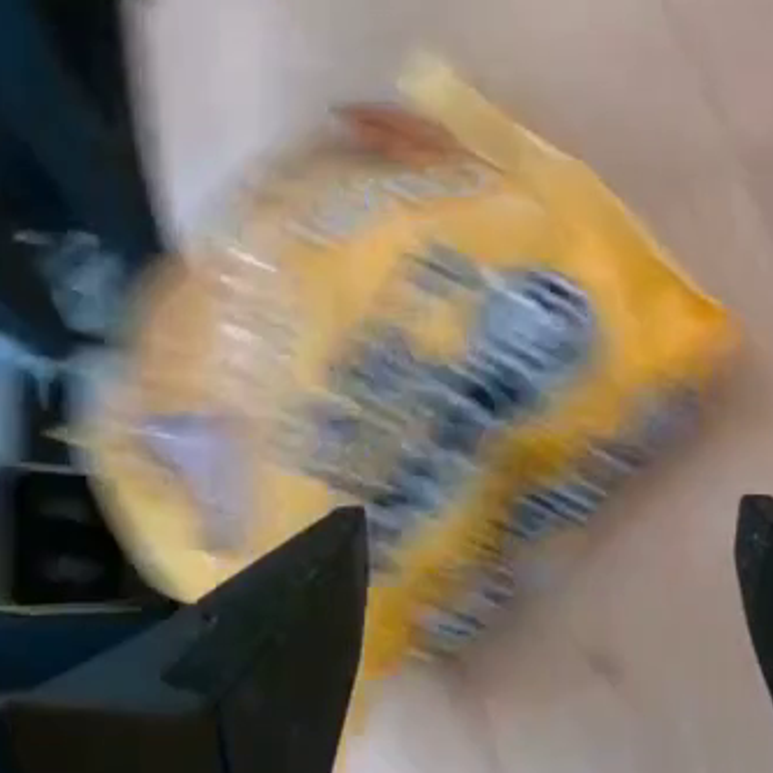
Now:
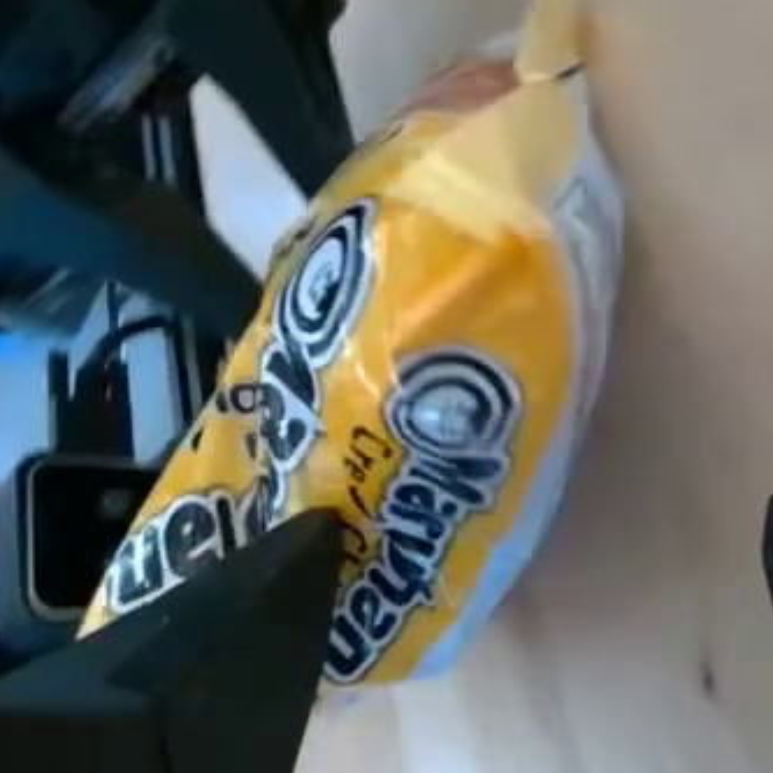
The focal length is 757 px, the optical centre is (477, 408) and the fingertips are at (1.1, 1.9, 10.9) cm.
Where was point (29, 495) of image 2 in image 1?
[9, 500]
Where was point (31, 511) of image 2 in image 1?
[11, 516]
